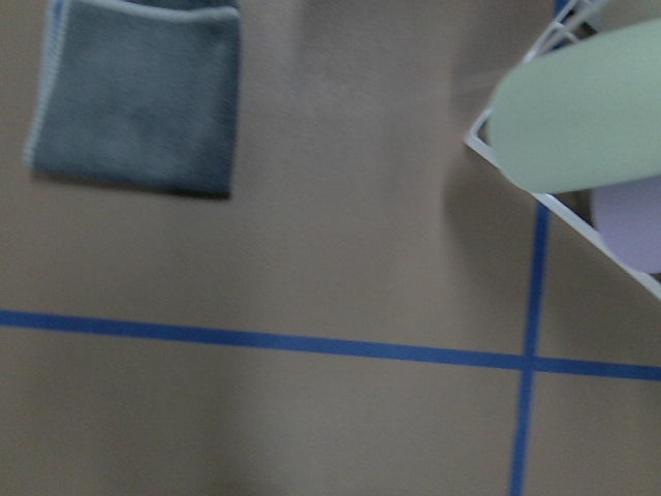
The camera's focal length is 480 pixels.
1. Along the camera's optical axis, how much farther is the spot at pixel (557, 23) than the spot at pixel (1, 409)? Report lengths in m. Number only.
0.049
